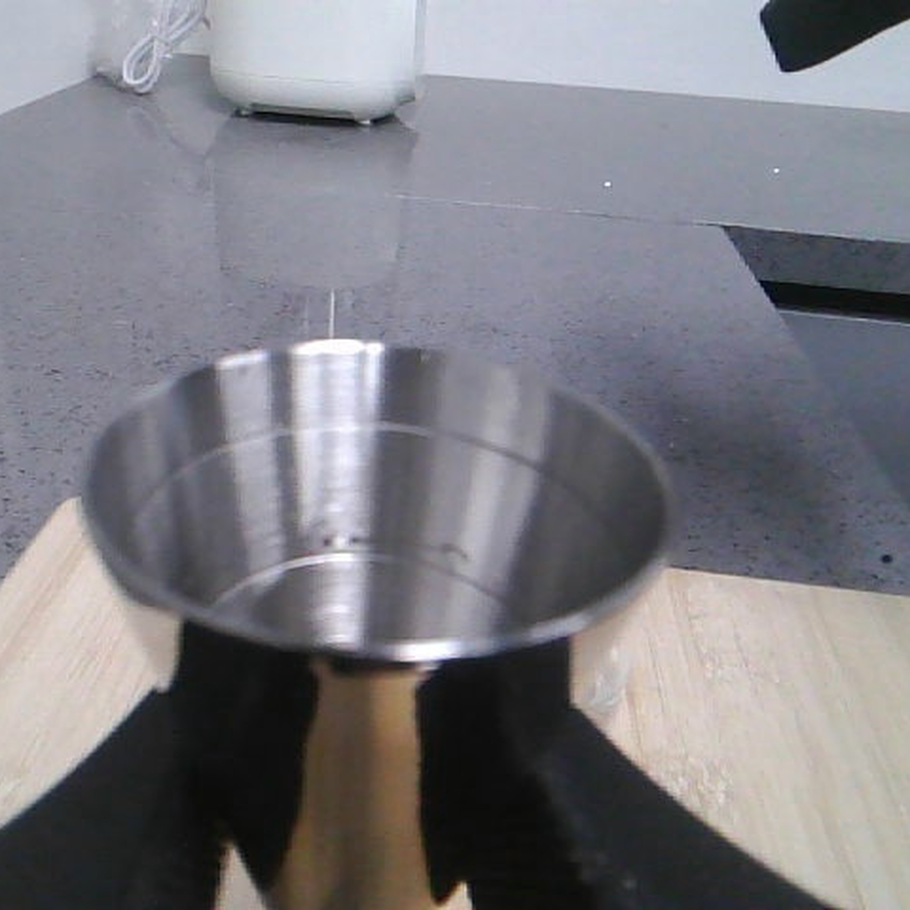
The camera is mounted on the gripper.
Q: vertical offset of the wooden board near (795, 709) from the tool axis in the gripper's frame (m)? Roughly is fine.
A: 0.09 down
Q: What forward distance along the gripper's axis separates the fingertips from the wooden board (m)? Roughly is fine.
A: 0.11
Q: Which way in the onboard image, up or down, gets the tool pointing at the jigger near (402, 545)?
A: up
